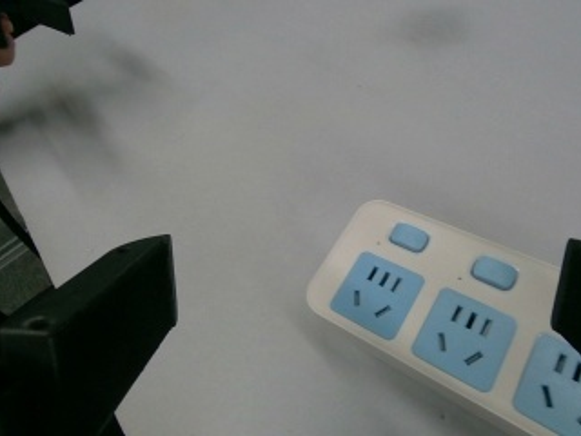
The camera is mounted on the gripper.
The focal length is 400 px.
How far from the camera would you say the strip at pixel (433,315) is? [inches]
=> I'd say 6.6in.
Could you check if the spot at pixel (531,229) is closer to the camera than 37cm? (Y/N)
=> Y.
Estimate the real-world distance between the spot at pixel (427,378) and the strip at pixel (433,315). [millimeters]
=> Around 26mm, point to point.
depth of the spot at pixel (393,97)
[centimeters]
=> About 28.5cm from the camera.
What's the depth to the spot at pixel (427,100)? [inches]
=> About 10.7in.
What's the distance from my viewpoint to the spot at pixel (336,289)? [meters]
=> 0.189m from the camera.
